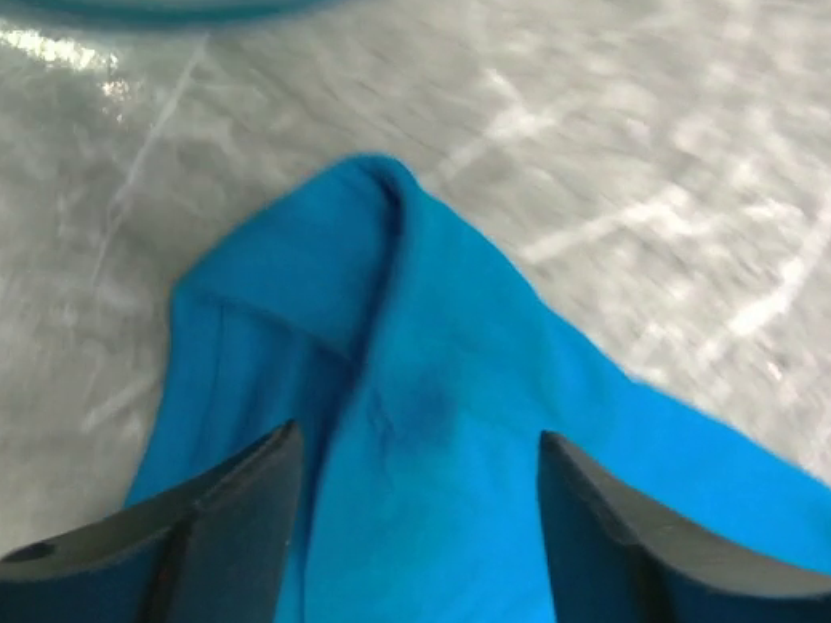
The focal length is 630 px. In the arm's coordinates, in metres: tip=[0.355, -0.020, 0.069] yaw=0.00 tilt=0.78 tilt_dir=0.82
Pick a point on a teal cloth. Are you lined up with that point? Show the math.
Teal cloth: pixel (354, 314)
Where the gripper would land, going straight down: (325, 374)
Offset right in the image ≈ 0.010 m
Offset up in the image ≈ 0.017 m
Image right, in the arm's axes = (cos(yaw), sin(yaw)) = (cos(0.00), sin(0.00)) = (1.000, 0.000)
Image up, in the arm's axes = (-sin(yaw), cos(yaw)) = (0.000, 1.000)
Move = offset right × image right + offset up × image up = 0.010 × (1.000, 0.000) + 0.017 × (0.000, 1.000) = (0.010, 0.017) m
Target = tip + move = (0.355, -0.020) + (0.010, 0.017) = (0.365, -0.003) m
Distance to move = √(0.010² + 0.017²) = 0.01972 m
Lined up (within 0.02 m)? 0.01972 < 0.02, so yes
